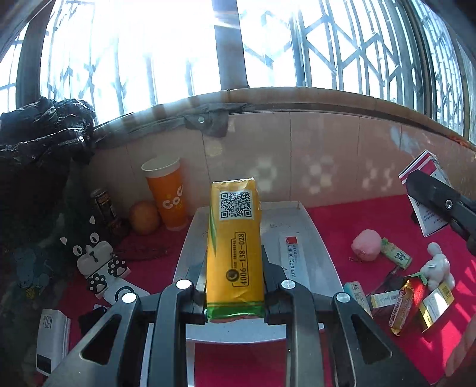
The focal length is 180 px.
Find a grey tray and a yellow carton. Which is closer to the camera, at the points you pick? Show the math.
Grey tray: at (315, 244), depth ≈ 31.0 cm
Yellow carton: at (235, 244), depth ≈ 7.9 cm
Comparison: 7.9 < 31.0
Closer: yellow carton
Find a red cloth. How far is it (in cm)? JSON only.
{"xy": [357, 220], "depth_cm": 39.4}
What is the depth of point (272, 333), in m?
0.20
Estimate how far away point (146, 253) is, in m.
0.35
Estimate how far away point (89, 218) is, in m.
0.29
